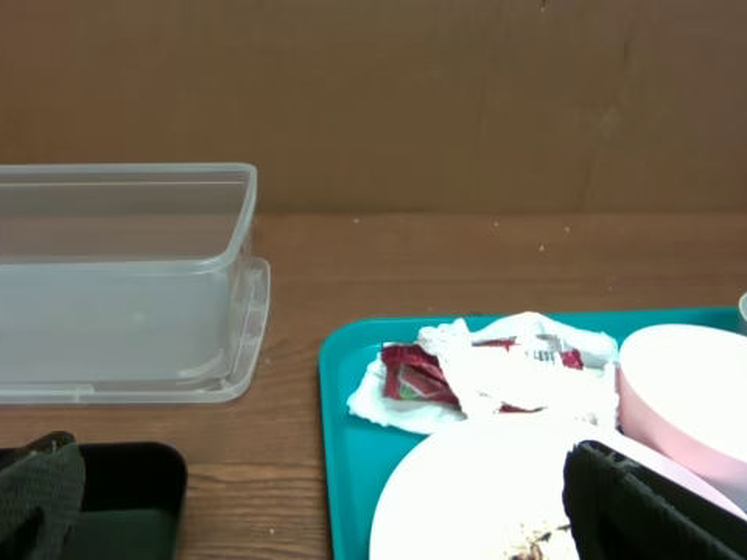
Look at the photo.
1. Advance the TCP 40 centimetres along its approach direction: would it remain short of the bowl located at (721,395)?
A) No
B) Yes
A
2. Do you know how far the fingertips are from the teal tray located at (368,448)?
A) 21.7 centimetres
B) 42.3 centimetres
A
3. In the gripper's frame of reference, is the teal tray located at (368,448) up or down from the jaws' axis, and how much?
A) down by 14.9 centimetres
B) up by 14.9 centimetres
A
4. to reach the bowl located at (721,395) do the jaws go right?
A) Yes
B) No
A
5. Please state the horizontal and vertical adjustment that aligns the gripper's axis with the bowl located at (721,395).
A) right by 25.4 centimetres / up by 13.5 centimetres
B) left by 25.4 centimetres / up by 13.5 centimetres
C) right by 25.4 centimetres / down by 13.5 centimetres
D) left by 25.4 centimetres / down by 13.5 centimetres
C
